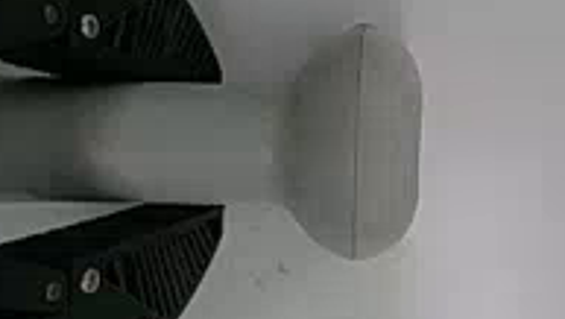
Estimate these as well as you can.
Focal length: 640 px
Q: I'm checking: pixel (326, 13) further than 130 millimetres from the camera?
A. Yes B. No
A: A. Yes
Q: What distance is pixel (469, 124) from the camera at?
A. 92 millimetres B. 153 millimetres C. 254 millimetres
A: C. 254 millimetres
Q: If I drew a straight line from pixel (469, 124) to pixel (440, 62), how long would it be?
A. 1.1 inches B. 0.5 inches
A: A. 1.1 inches
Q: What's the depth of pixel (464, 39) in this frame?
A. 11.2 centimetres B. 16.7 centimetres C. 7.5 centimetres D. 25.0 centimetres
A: D. 25.0 centimetres
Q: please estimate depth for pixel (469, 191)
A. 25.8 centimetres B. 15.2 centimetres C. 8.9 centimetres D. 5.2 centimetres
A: A. 25.8 centimetres
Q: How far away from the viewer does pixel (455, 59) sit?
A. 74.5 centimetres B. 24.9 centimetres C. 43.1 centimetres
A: B. 24.9 centimetres
